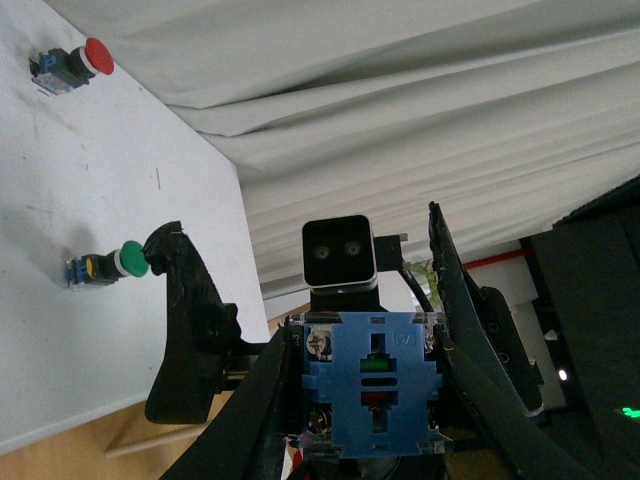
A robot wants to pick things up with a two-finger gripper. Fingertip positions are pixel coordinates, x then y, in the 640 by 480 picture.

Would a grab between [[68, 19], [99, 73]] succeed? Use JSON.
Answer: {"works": false, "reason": "slips"}

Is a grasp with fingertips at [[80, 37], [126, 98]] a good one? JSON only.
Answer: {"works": false, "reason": "misses"}

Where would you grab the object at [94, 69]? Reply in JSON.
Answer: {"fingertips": [[62, 36], [95, 90]]}

